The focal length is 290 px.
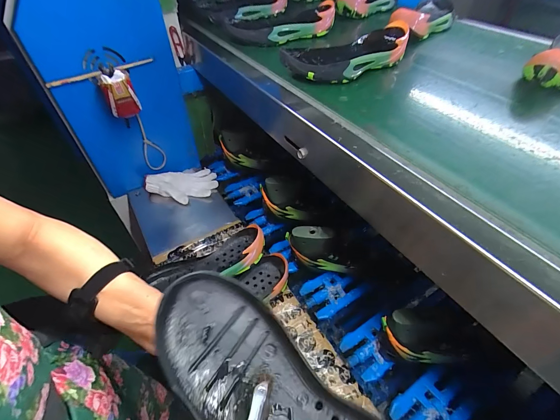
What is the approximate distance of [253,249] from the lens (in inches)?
24.01

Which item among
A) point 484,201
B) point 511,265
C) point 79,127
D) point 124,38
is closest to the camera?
point 511,265

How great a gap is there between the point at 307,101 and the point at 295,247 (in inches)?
12.59

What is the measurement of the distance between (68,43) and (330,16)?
59.0 cm

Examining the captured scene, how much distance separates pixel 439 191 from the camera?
308mm

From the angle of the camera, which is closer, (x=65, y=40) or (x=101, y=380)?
(x=101, y=380)

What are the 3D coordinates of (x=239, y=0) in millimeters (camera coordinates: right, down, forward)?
(-123, -642, 877)

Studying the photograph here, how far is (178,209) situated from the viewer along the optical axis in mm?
843

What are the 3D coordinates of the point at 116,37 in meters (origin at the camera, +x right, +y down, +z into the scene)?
(-0.362, -0.381, 0.634)

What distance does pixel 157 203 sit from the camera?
33.95 inches

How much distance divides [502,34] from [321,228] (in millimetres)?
651

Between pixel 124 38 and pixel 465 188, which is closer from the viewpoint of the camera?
pixel 465 188

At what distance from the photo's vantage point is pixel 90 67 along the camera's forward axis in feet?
2.146

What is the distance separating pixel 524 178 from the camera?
33.4 centimetres

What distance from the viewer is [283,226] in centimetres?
81.4

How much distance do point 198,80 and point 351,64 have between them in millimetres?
451

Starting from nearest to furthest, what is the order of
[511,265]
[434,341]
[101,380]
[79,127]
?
[511,265] < [101,380] < [434,341] < [79,127]

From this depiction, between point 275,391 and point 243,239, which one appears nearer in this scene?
point 275,391

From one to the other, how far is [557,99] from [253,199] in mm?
711

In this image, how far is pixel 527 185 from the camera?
0.327m

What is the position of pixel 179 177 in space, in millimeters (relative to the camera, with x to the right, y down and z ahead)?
(-308, -100, 882)

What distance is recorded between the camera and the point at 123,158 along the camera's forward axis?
83.4cm

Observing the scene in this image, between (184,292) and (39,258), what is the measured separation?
0.200 m
